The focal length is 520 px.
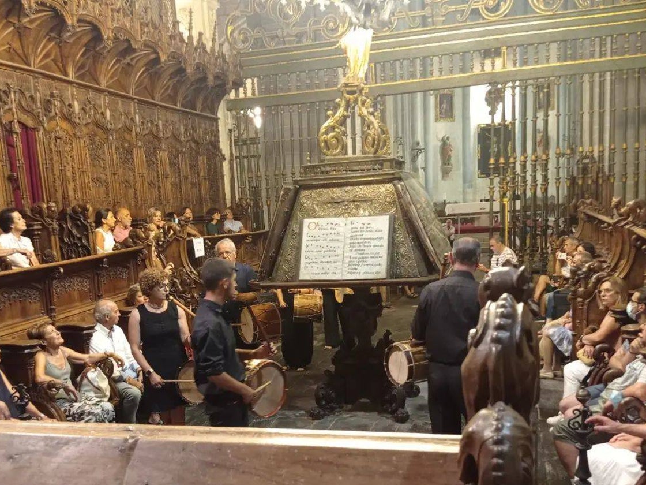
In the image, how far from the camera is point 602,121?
383 inches

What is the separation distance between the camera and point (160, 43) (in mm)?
9442

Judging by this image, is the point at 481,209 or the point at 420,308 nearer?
the point at 420,308

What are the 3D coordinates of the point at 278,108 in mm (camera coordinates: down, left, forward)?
(-2922, 978, 11397)

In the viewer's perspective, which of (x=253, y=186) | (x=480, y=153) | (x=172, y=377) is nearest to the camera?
(x=172, y=377)

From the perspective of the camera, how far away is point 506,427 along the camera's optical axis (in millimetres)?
717

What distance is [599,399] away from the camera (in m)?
3.14

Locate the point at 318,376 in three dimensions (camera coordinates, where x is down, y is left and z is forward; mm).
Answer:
(1446, 47, 5641)

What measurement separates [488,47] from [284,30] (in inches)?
167

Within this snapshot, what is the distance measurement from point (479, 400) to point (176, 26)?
34.9ft

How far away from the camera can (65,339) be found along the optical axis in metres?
4.24

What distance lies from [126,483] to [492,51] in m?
11.5

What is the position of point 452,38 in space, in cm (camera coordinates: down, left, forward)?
(-388, -247, 992)

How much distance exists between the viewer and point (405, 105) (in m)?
17.8

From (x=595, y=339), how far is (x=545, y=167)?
601 cm

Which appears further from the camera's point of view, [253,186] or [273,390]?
[253,186]

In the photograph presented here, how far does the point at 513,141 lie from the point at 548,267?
2.23m

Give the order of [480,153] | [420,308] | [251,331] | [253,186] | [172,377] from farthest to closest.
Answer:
[480,153] > [253,186] > [251,331] > [172,377] > [420,308]

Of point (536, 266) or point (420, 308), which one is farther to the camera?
point (536, 266)

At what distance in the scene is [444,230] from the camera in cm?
469

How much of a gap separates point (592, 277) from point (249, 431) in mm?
4203

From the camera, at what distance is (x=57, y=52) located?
8042mm

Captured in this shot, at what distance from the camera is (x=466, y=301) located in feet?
9.77
